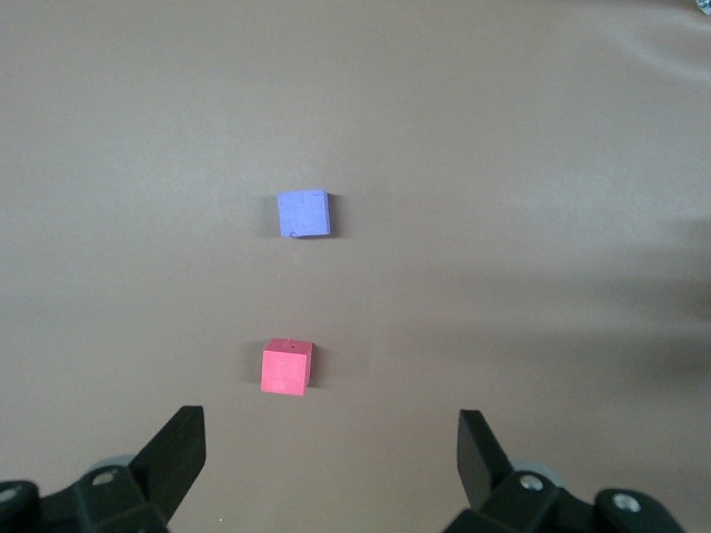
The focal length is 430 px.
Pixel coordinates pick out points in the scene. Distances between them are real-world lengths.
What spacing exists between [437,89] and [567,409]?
1.669 ft

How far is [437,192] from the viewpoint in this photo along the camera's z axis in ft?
2.022

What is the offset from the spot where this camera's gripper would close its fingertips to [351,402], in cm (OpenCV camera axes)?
(-0.1, 13.6, 48.5)

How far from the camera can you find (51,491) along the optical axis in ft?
2.198

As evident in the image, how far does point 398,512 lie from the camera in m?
0.667

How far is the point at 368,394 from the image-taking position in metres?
0.648

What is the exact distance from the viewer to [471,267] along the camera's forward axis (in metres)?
0.626

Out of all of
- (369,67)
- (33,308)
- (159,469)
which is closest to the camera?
(159,469)

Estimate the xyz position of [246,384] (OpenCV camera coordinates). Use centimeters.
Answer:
(-17.0, 17.1, 64.9)

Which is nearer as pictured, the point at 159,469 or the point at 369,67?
the point at 159,469

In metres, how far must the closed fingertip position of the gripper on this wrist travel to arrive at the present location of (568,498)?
0.085

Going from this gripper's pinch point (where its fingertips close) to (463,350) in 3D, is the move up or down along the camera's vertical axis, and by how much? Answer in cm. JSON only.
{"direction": "down", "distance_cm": 5.5}

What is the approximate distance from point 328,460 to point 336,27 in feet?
2.079

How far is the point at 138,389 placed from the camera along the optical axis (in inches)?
25.66

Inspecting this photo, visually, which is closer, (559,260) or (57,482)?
(559,260)

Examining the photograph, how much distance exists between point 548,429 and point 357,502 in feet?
1.032

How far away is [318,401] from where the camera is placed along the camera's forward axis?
0.650 m

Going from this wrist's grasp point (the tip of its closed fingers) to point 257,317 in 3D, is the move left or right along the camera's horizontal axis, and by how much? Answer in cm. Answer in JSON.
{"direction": "left", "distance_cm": 14.0}

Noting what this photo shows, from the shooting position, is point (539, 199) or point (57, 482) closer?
point (539, 199)

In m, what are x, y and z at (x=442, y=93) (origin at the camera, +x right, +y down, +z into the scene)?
(0.117, -0.249, 0.602)

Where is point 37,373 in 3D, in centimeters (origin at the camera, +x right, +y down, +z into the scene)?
(-49.1, 15.6, 65.1)

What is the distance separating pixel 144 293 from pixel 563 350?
2.061ft

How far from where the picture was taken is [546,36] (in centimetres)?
59.2

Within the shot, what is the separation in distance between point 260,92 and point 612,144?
504mm

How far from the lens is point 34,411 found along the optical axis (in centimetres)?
65.7

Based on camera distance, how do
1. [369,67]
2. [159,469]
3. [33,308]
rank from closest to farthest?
[159,469] < [369,67] < [33,308]

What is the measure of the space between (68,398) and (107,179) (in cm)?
34.0
